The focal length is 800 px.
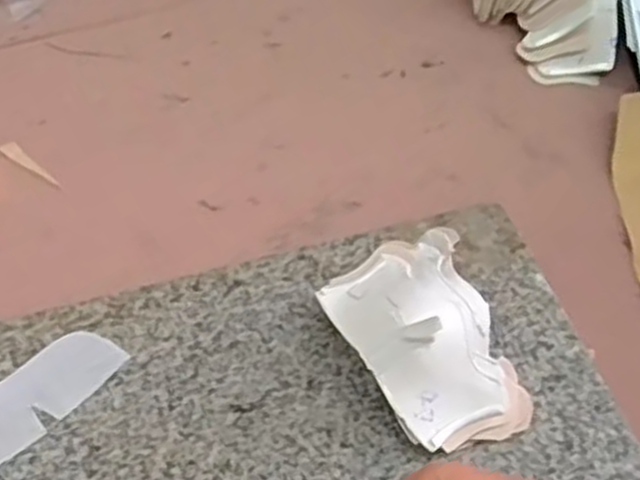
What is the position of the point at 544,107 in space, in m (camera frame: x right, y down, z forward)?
(0.165, -0.094, 0.606)

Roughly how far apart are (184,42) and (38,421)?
318 mm

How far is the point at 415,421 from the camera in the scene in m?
0.398

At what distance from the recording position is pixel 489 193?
1.833 feet

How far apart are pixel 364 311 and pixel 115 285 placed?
0.171m

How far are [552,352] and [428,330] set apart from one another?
0.101m

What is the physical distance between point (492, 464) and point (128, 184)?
0.987 ft

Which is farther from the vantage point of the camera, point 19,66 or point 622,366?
point 19,66

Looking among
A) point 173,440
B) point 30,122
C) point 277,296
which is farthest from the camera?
point 30,122

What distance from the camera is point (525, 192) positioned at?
0.565 m

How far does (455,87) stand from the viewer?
62.0 cm

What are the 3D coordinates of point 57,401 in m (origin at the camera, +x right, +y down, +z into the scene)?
(-0.140, 0.087, 0.418)

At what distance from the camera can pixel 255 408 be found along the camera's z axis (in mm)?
424

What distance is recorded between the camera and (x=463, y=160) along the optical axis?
0.577 m

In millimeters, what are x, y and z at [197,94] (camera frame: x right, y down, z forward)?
(-88, -102, 593)

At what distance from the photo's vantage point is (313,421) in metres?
0.420

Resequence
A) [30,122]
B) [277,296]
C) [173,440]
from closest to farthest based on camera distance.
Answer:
[173,440]
[277,296]
[30,122]

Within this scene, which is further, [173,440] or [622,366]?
[622,366]

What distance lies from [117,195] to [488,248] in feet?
0.806

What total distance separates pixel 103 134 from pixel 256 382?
23.0cm

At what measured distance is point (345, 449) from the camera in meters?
0.412

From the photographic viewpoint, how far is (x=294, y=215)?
539 mm
